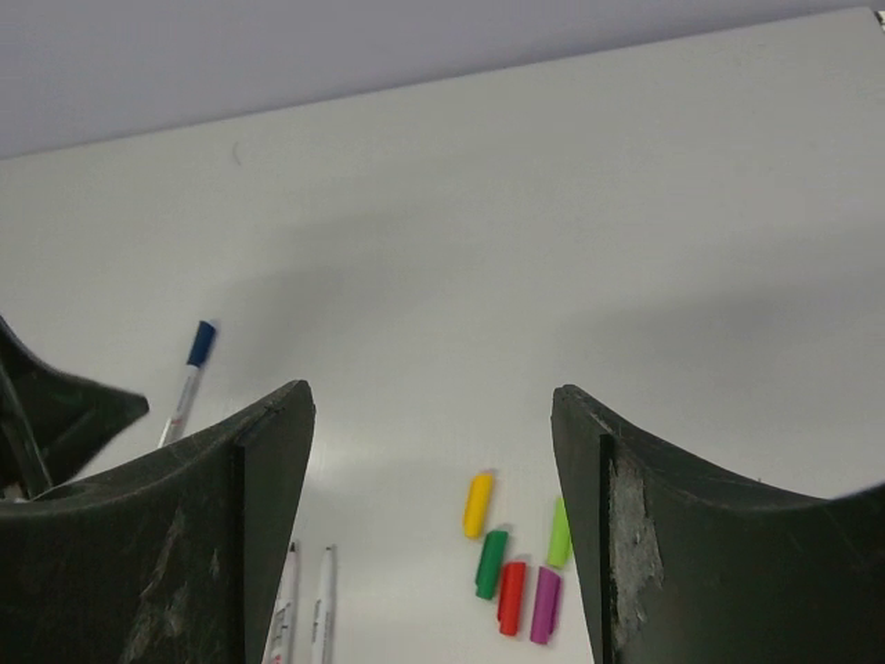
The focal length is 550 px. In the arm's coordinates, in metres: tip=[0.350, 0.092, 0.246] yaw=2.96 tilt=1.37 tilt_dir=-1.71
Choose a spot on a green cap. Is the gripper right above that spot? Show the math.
Green cap: pixel (495, 540)
Where the gripper would land: (529, 518)
Gap right in the image ~ -0.022 m
Gap up in the image ~ -0.013 m
Image right, in the arm's axes = (cos(yaw), sin(yaw)) = (cos(2.96), sin(2.96)) = (-0.984, 0.181)
Image up, in the arm's axes = (-sin(yaw), cos(yaw)) = (-0.181, -0.984)
Move = gap right * image right + gap up * image up = -0.022 * (-0.984, 0.181) + (-0.013) * (-0.181, -0.984) = (0.024, 0.009) m
Goal = tip + move = (0.350, 0.092) + (0.024, 0.009) = (0.374, 0.101) m
Length of the move = sqrt(0.024**2 + 0.009**2) = 0.026 m
Lined up (within 0.02 m)? 0.026 >= 0.02, so no
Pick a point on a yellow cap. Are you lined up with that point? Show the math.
Yellow cap: pixel (480, 487)
Where the gripper would land: (529, 518)
Gap right in the image ~ -0.031 m
Gap up in the image ~ 0.020 m
Image right, in the arm's axes = (cos(yaw), sin(yaw)) = (cos(2.96), sin(2.96)) = (-0.984, 0.181)
Image up, in the arm's axes = (-sin(yaw), cos(yaw)) = (-0.181, -0.984)
Move = gap right * image right + gap up * image up = -0.031 * (-0.984, 0.181) + 0.020 * (-0.181, -0.984) = (0.027, -0.025) m
Goal = tip + move = (0.350, 0.092) + (0.027, -0.025) = (0.377, 0.067) m
Length of the move = sqrt(0.027**2 + (-0.025)**2) = 0.037 m
Lined up (within 0.02 m)? 0.037 >= 0.02, so no
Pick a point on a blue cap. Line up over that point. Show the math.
Blue cap: pixel (203, 338)
Where the gripper would land: (529, 518)
Gap right in the image ~ -0.267 m
Gap up in the image ~ 0.153 m
Image right, in the arm's axes = (cos(yaw), sin(yaw)) = (cos(2.96), sin(2.96)) = (-0.984, 0.181)
Image up, in the arm's axes = (-sin(yaw), cos(yaw)) = (-0.181, -0.984)
Move = gap right * image right + gap up * image up = -0.267 * (-0.984, 0.181) + 0.153 * (-0.181, -0.984) = (0.235, -0.199) m
Goal = tip + move = (0.350, 0.092) + (0.235, -0.199) = (0.585, -0.107) m
Length of the move = sqrt(0.235**2 + (-0.199)**2) = 0.308 m
Lined up before the move (within 0.02 m)? 0.308 >= 0.02, so no
